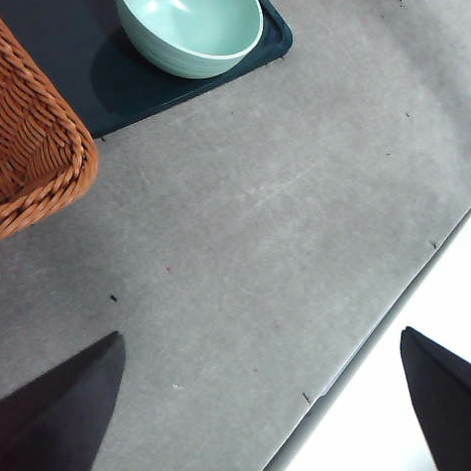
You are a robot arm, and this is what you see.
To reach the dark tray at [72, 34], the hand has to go left.
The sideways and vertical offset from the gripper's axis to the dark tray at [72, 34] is 15.3 cm left and 9.4 cm up.
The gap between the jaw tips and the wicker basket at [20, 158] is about 24.1 cm.
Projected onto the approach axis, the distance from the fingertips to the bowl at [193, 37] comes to 33.9 cm.
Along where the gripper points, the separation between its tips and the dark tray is 28.6 cm.
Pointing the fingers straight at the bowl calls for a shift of 6.5 cm left and 9.4 cm up.
